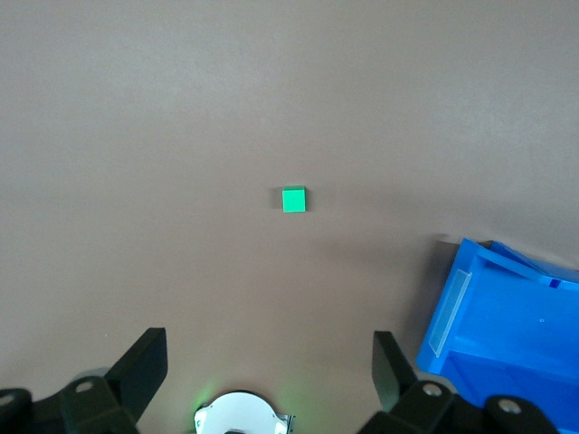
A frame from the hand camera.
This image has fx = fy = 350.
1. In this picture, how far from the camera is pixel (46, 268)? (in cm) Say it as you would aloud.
sixty-four centimetres
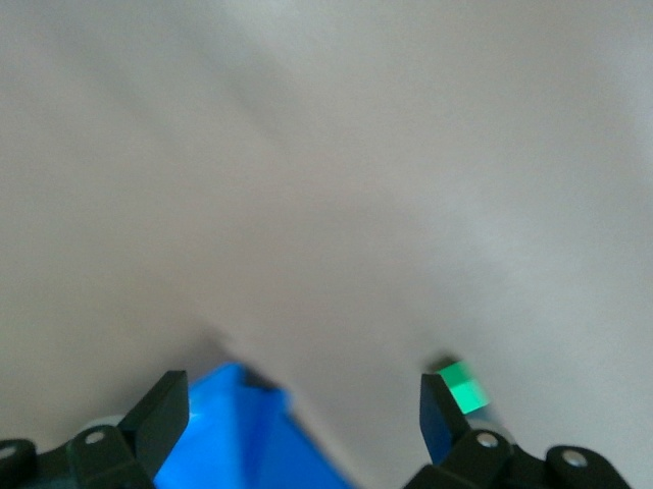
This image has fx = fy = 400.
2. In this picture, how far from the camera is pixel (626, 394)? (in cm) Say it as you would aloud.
forty-three centimetres
